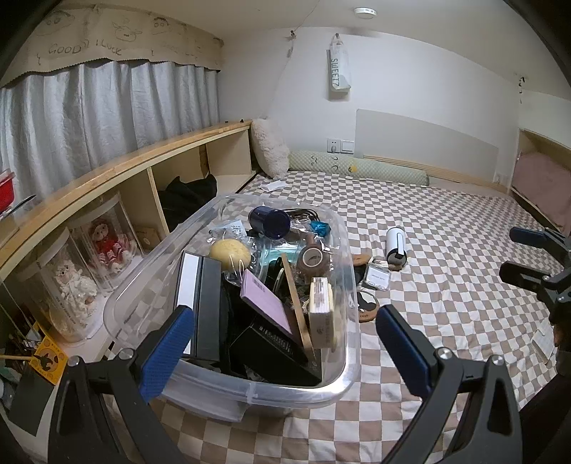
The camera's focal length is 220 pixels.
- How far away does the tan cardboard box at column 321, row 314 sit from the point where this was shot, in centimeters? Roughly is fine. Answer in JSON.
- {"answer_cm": 20}
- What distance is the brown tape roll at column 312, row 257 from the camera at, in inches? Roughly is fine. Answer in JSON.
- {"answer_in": 13}
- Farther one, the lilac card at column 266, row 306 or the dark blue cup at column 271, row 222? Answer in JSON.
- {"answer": "dark blue cup"}
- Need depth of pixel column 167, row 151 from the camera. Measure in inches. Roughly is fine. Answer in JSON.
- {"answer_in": 18}
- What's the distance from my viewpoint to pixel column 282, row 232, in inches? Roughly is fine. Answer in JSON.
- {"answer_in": 15}
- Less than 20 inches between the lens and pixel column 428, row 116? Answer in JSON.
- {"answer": false}
